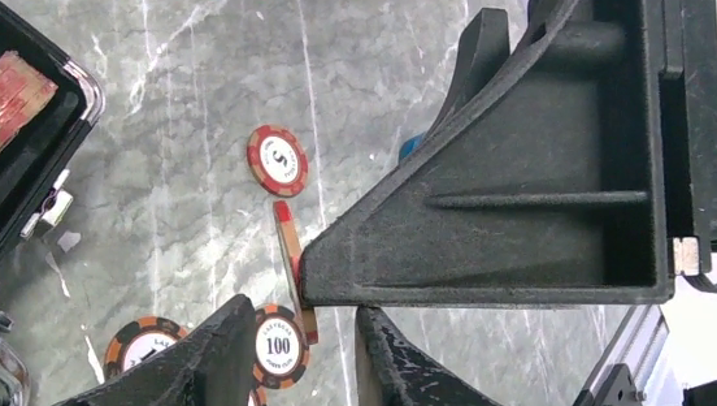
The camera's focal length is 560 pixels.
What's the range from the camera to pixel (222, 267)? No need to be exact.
The camera is 26 cm from pixel (222, 267).
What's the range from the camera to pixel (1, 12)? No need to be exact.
The camera is 18 cm from pixel (1, 12).
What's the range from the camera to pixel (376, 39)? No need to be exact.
The camera is 41 cm from pixel (376, 39).
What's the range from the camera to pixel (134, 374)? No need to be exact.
The camera is 9 cm from pixel (134, 374).
